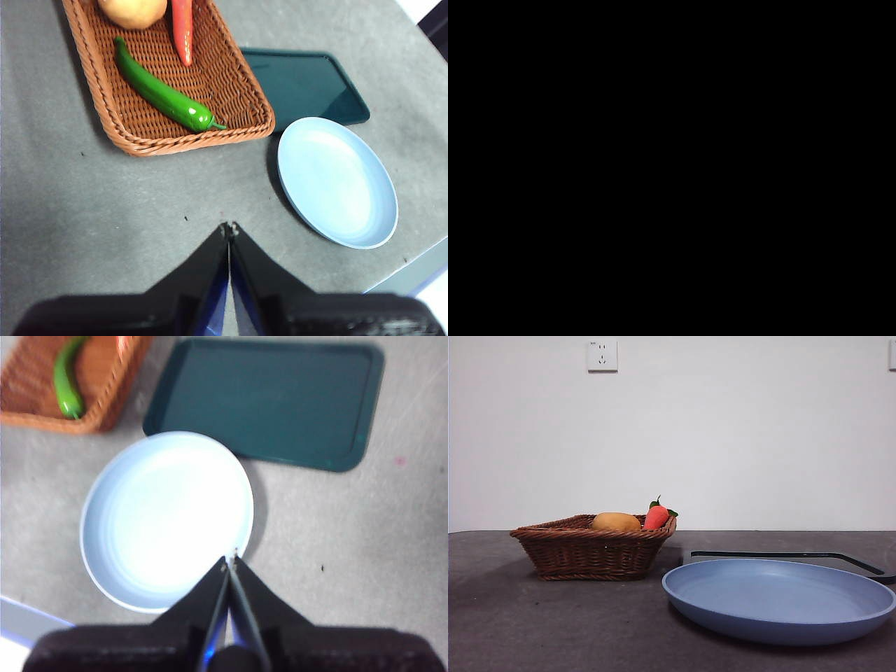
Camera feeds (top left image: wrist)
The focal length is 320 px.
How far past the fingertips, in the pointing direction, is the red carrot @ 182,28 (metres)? 0.331 m
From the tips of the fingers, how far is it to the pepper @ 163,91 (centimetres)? 25.5 cm
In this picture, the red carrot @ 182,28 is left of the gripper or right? Left
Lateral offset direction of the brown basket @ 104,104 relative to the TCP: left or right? Left
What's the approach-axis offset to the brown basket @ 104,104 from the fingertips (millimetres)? 175 mm
